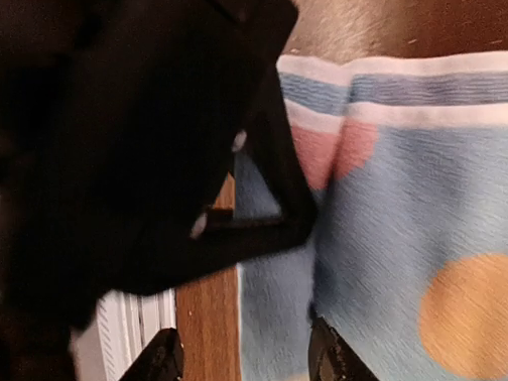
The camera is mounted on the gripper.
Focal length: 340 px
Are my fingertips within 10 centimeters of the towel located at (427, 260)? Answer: Yes
